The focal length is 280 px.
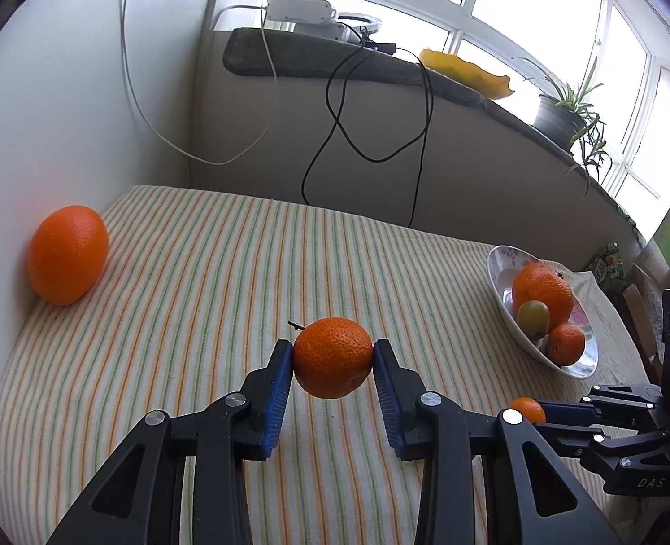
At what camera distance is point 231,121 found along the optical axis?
375 mm

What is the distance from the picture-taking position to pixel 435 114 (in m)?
0.386

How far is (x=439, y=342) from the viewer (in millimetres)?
196

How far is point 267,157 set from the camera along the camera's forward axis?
0.426 metres

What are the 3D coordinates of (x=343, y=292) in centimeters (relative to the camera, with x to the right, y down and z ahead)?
(0.7, 1.5, 20.9)

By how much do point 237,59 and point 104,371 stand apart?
42.1cm

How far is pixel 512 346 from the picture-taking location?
0.695 ft

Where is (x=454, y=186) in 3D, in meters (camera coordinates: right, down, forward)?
(0.233, -0.168, 0.484)

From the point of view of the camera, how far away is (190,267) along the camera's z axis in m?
0.187

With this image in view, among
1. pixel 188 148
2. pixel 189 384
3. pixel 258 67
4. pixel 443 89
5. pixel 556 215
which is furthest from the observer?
pixel 556 215

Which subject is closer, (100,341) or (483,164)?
(100,341)

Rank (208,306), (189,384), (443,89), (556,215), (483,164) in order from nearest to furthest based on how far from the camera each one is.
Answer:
(189,384)
(208,306)
(443,89)
(483,164)
(556,215)

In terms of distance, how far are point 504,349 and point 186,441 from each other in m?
0.244

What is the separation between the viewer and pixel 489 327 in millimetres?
223

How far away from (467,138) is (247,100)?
1.248ft

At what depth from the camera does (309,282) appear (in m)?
0.207

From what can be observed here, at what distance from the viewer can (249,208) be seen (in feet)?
0.843

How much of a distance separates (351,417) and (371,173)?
0.413 metres

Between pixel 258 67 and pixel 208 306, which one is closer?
pixel 208 306

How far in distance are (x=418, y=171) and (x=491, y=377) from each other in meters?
0.387

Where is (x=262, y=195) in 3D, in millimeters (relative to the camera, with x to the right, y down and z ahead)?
(-131, -139, 472)

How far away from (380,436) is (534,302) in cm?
16.3

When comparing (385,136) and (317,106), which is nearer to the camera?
(317,106)
